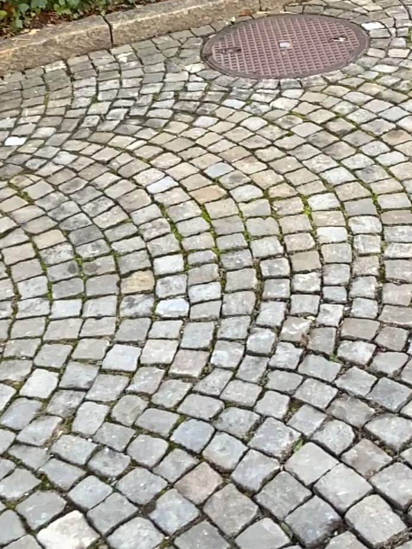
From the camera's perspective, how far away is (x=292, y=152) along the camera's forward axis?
10.8 ft

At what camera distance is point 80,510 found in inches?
83.0

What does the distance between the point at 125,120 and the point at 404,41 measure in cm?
129

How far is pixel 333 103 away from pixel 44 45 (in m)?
1.46

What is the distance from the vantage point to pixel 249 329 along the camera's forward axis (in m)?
2.54

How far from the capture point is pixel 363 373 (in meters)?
2.35

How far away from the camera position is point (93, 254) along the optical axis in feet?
9.59

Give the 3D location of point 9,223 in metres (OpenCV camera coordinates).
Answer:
(-0.65, -0.17, 3.13)

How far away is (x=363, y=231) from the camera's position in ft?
9.32

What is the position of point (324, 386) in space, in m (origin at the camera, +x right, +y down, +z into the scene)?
(0.29, 0.27, 2.33)

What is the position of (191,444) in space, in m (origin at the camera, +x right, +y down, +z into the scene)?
(-0.03, 0.39, 2.23)

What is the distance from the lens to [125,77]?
3.98m

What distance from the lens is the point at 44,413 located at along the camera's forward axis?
2.38 m

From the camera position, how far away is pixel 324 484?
6.84 ft
